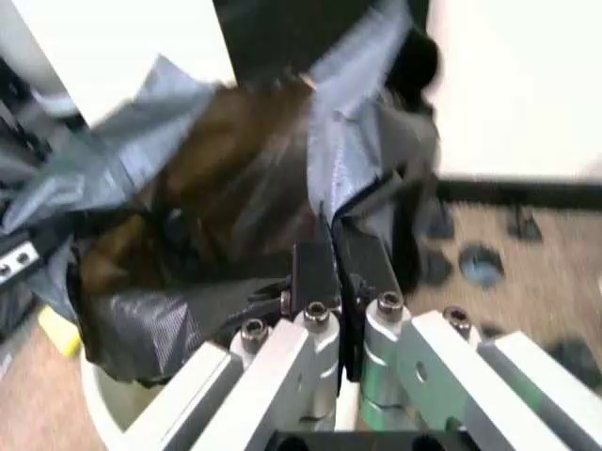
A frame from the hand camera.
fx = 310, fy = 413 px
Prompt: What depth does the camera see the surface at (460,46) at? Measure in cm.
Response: 43.1 cm

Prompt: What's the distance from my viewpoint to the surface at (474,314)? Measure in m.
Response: 0.478 m

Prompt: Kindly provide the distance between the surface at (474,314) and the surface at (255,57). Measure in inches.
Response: 18.2 in

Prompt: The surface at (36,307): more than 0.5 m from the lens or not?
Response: Yes

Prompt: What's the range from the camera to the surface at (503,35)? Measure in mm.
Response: 410 mm

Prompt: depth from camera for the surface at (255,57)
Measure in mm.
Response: 478 mm

